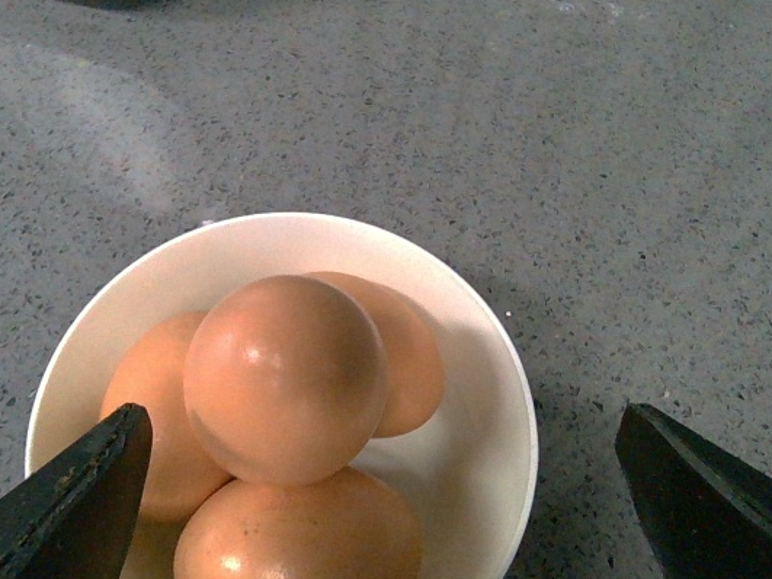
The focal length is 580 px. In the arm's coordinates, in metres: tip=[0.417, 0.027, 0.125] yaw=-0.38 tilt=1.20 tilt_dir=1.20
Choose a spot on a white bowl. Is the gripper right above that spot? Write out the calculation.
White bowl: pixel (464, 469)
Where the gripper would land: (360, 494)
Gap right in the image ≈ 0.027 m
Gap up in the image ≈ 0.012 m
Image right, in the arm's axes = (cos(yaw), sin(yaw)) = (cos(-0.38), sin(-0.38)) = (0.929, -0.371)
Image up, in the arm's axes = (-sin(yaw), cos(yaw)) = (0.371, 0.929)
Move = gap right × image right + gap up × image up = 0.027 × (0.929, -0.371) + 0.012 × (0.371, 0.929) = (0.030, 0.001) m
Goal = tip + move = (0.417, 0.027) + (0.030, 0.001) = (0.447, 0.028) m
Distance to move = √(0.030² + 0.001²) = 0.030 m
Lined up (within 0.02 m)? 0.030 ≥ 0.02, so no
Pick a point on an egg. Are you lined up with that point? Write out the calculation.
Egg: pixel (322, 556)
Where the gripper would land: (360, 494)
Gap right in the image ≈ -0.008 m
Gap up in the image ≈ -0.014 m
Image right, in the arm's axes = (cos(yaw), sin(yaw)) = (cos(-0.38), sin(-0.38)) = (0.929, -0.371)
Image up, in the arm's axes = (-sin(yaw), cos(yaw)) = (0.371, 0.929)
Move = gap right × image right + gap up × image up = -0.008 × (0.929, -0.371) + (-0.014) × (0.371, 0.929) = (-0.013, -0.010) m
Goal = tip + move = (0.417, 0.027) + (-0.013, -0.010) = (0.404, 0.017) m
Distance to move = √((-0.013)² + (-0.010)²) = 0.016 m
Lined up (within 0.02 m)? 0.016 < 0.02, so yes
